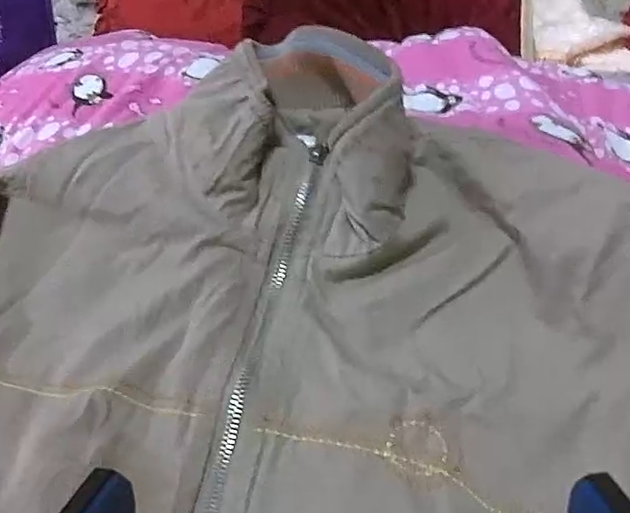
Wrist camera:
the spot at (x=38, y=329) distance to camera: 27 centimetres
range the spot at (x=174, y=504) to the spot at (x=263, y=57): 26 centimetres
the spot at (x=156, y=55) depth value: 45 centimetres
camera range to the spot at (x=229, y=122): 30 centimetres
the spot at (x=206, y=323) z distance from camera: 26 centimetres
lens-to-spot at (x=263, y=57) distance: 32 centimetres
